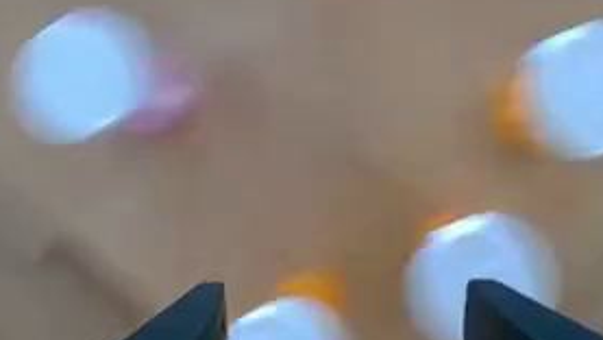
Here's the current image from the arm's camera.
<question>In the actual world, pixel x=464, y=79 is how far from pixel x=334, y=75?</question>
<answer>Approximately 3.8 cm.</answer>
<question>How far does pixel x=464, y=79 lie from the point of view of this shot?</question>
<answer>Approximately 20.9 cm.</answer>
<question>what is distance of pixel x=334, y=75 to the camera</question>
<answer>Approximately 21.3 cm.</answer>
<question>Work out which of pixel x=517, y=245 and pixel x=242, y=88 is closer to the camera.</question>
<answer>Pixel x=517, y=245.</answer>
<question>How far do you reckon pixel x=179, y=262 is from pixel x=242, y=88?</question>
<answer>Approximately 5.7 cm.</answer>
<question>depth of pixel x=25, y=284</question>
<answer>Approximately 37.6 cm.</answer>
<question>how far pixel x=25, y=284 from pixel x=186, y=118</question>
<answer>Approximately 21.2 cm.</answer>
